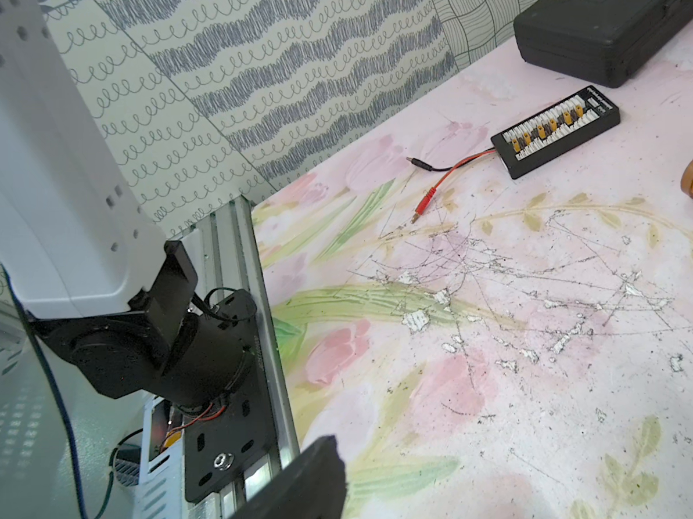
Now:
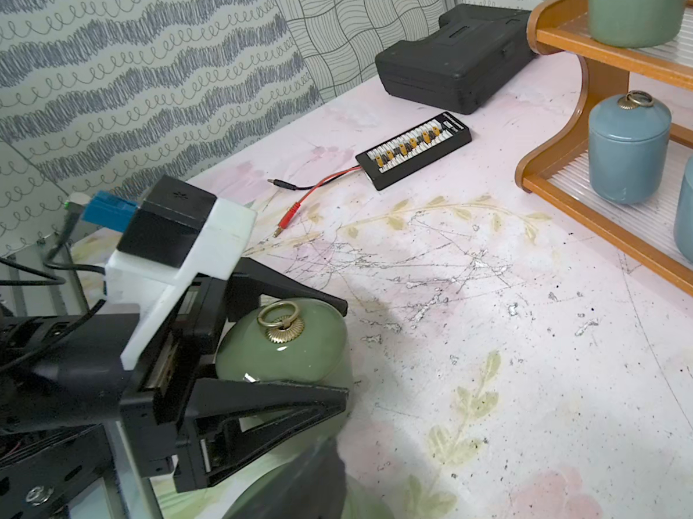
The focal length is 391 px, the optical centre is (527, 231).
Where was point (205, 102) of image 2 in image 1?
[354, 73]
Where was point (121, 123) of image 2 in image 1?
[286, 96]
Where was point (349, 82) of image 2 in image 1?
[484, 46]
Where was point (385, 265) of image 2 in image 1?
[521, 274]
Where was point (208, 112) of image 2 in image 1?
[355, 83]
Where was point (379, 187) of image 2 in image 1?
[514, 176]
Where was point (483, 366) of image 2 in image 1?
[638, 434]
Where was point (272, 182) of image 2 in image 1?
[410, 160]
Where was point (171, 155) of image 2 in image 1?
[326, 125]
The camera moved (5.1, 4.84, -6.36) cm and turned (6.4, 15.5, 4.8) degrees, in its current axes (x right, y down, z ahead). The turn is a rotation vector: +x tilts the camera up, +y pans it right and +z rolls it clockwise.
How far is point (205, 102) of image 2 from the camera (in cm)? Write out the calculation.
In image 1: (354, 73)
Lens distortion: small, but non-square pixels can throw off triangulation
Estimated depth ≈ 58.3 cm
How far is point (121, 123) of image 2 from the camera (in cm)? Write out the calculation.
In image 1: (286, 96)
Lens distortion: small, but non-square pixels can throw off triangulation
Estimated depth ≈ 52.2 cm
